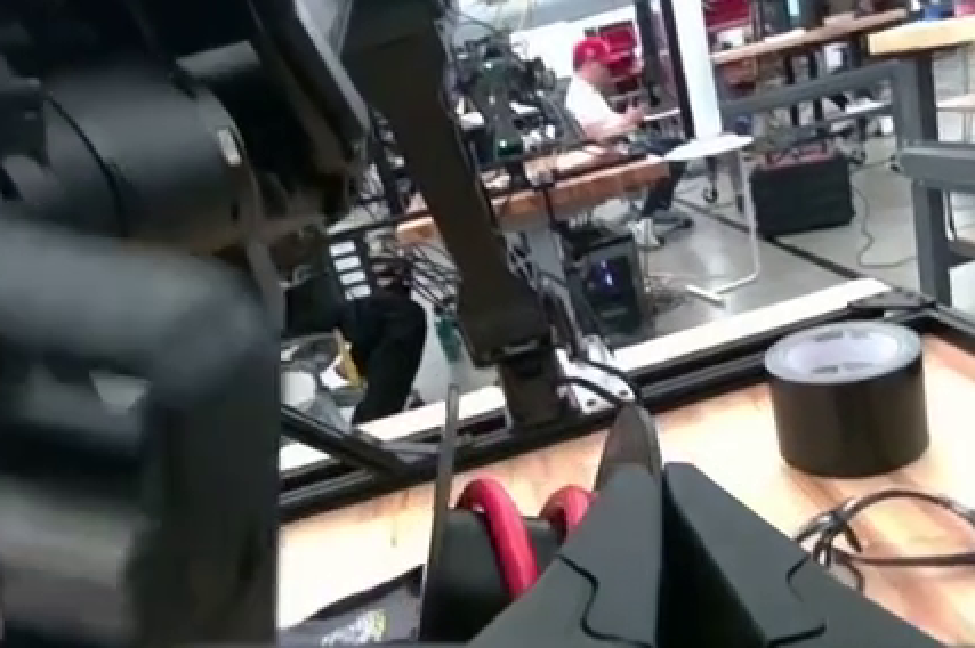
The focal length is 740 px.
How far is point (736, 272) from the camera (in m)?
3.47
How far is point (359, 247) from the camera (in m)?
2.32
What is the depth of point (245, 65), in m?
0.19
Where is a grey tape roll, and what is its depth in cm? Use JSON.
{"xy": [848, 384], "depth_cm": 47.2}
